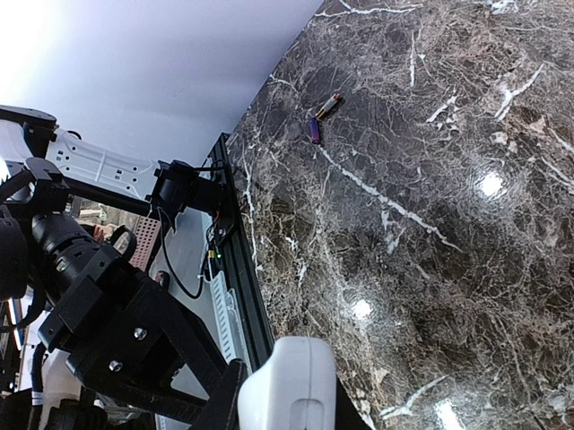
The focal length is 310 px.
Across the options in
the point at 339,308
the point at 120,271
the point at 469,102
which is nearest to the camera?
the point at 120,271

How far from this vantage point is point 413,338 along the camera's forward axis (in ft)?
0.724

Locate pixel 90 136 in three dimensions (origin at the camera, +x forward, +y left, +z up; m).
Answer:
(0.627, 0.452, 0.190)

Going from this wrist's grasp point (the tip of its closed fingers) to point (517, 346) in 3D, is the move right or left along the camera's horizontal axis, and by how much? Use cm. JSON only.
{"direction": "right", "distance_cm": 16.2}

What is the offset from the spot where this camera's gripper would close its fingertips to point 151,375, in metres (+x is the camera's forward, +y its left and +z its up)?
(0.050, 0.071, -0.036)

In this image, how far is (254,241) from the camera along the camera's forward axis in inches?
18.30

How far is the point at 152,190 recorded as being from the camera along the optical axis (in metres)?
0.490

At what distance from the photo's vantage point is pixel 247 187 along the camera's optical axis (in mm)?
533

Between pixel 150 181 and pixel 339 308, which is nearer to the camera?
pixel 339 308

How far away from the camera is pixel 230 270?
50.0 centimetres

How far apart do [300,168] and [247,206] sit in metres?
0.133

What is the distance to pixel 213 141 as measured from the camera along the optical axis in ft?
2.381

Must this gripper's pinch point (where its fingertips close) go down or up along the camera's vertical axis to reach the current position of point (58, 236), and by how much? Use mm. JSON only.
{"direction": "up", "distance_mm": 37}

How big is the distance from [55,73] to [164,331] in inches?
26.49

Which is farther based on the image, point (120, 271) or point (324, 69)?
point (324, 69)

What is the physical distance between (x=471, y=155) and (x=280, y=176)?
11.21 inches

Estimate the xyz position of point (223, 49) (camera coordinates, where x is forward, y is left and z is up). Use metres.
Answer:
(0.575, 0.115, 0.349)

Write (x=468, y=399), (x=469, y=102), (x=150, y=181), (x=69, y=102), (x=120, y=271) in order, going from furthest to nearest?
(x=69, y=102) > (x=150, y=181) > (x=469, y=102) > (x=468, y=399) > (x=120, y=271)

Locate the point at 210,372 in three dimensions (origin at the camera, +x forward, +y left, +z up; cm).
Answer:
(12.9, 3.2, -7.3)

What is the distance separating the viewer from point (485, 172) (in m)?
0.207

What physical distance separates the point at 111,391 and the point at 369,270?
0.236 m

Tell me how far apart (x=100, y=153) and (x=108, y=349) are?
39.7 centimetres

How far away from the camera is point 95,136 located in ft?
2.071

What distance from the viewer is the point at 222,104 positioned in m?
0.667

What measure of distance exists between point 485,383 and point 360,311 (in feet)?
0.444

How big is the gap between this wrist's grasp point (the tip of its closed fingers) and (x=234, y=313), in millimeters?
374

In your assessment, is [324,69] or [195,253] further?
[195,253]
